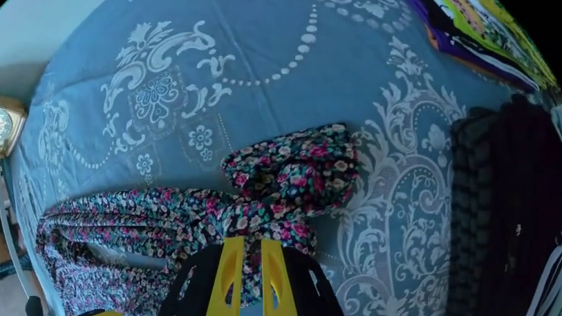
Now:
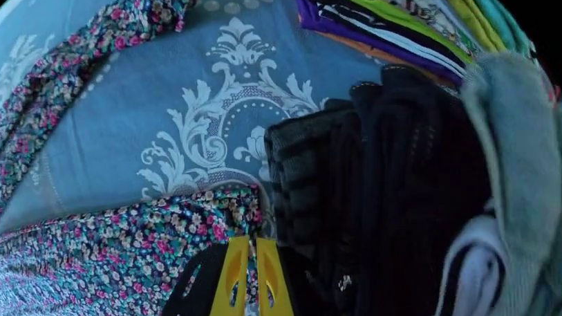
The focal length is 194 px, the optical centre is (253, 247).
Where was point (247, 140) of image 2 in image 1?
[428, 134]
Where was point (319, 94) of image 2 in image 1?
[460, 102]
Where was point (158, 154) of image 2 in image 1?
[367, 138]
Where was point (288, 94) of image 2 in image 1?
[444, 101]
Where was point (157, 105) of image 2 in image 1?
[362, 96]
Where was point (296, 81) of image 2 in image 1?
[446, 91]
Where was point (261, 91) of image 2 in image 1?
[431, 97]
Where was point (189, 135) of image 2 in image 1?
[390, 125]
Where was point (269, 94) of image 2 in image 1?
[435, 100]
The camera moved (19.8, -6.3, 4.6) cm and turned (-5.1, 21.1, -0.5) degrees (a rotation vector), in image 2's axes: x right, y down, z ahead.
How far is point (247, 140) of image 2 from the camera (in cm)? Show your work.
Match in image 1: (428, 134)
Lens distortion: too large to triangulate
Depth by eye ≈ 22.1 cm
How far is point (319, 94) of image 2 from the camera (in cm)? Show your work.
Match in image 1: (460, 102)
Lens distortion: too large to triangulate
Depth by eye ≈ 20.1 cm
